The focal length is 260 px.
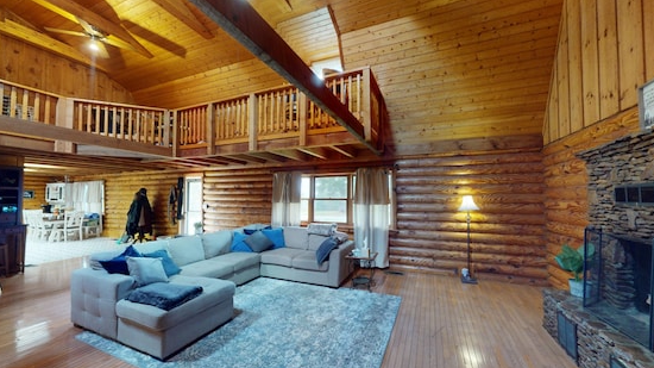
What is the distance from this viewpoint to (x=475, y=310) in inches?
132

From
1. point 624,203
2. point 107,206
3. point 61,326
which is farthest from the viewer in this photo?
point 107,206

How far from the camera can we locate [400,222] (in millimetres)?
5201

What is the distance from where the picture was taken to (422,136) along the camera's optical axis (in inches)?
196

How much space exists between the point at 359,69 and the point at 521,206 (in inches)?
140

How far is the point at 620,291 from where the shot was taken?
2282 mm

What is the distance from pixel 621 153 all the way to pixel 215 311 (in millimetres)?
4223

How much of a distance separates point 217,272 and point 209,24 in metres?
4.58

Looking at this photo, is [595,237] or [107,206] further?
[107,206]

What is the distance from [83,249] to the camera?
6.62 m

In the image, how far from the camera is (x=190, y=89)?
6406 mm

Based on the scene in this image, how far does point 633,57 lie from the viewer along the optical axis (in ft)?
8.08

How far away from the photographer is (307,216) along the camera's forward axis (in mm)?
6169

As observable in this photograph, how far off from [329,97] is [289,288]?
2973mm

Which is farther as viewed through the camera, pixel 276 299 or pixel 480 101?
pixel 480 101

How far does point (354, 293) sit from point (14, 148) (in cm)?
595

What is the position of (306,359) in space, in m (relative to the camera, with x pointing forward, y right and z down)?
(2.33, -0.19, 1.57)

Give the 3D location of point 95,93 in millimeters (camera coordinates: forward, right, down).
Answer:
(6719, -5853, -2284)

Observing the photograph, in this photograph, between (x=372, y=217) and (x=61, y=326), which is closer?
(x=61, y=326)

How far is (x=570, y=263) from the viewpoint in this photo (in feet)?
9.30

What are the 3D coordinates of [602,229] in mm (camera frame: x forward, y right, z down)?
(2573, 2742, 451)

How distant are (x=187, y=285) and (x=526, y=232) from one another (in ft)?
16.8

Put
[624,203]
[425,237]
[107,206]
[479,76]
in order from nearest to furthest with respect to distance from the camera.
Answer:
[624,203]
[479,76]
[425,237]
[107,206]
